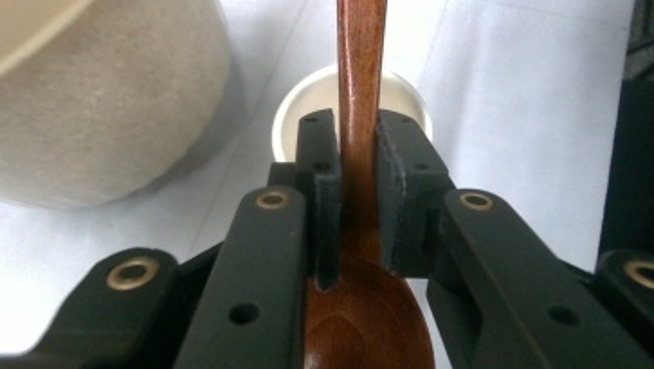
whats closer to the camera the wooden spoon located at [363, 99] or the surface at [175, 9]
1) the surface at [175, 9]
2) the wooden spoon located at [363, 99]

2

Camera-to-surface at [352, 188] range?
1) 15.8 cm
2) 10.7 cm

2

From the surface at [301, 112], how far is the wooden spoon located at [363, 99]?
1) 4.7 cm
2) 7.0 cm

2

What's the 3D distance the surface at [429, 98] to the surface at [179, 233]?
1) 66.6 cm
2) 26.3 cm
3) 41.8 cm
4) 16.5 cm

4

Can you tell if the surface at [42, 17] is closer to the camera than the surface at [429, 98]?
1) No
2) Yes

2

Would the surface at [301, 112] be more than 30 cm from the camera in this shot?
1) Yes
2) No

2

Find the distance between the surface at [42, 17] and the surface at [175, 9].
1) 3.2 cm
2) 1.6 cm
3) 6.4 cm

3

